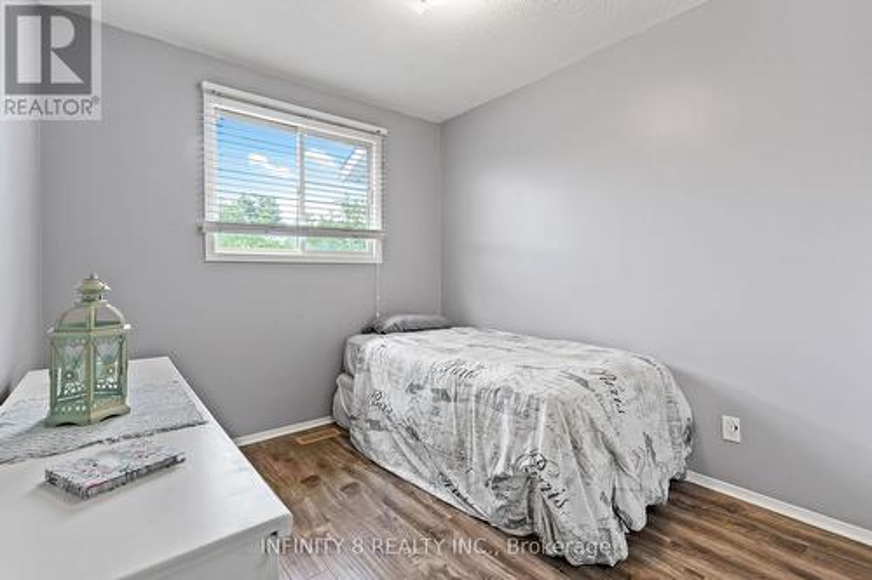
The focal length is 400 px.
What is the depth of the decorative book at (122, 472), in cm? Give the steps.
Endpoints: (54, 487), (171, 447)
Real span ≈ 24.2 cm
Span in pixels = sqrt((171 - 54)^2 + (487 - 447)^2) = 124 px
Depth = focal length * real span / span in pixels = 400 * 24.2 / 124 = 78.1 cm
